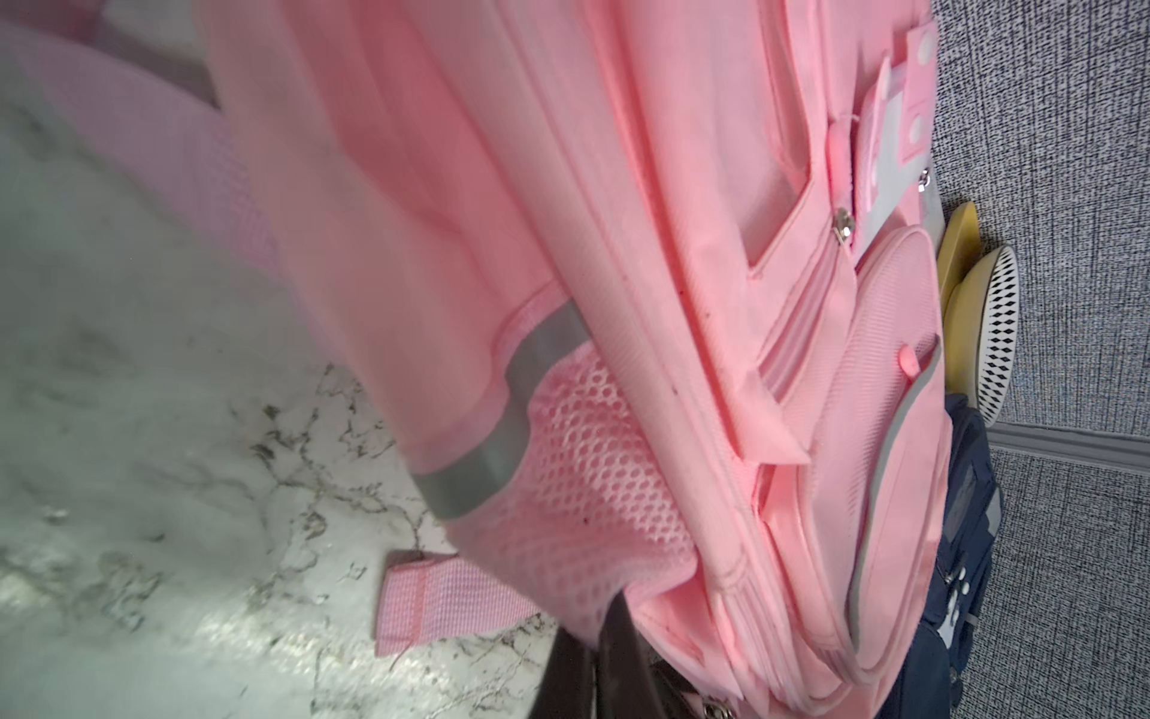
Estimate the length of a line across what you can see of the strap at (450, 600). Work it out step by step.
Actual span ≈ 2.9 cm
Endpoints: (441, 556), (458, 635)
Apparent span = sqrt((458 - 441)^2 + (635 - 556)^2) = 81 px
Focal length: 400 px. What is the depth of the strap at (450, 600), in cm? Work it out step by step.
Distance from the camera = focal length * actual span / apparent span = 400 * 2.9 / 81 = 14.3 cm
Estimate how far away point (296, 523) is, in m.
0.112
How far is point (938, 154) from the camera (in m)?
0.442
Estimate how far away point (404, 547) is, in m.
0.130
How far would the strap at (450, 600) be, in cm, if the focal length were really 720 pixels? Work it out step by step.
Distance from the camera = focal length * actual span / apparent span = 720 * 2.9 / 81 = 25.8 cm
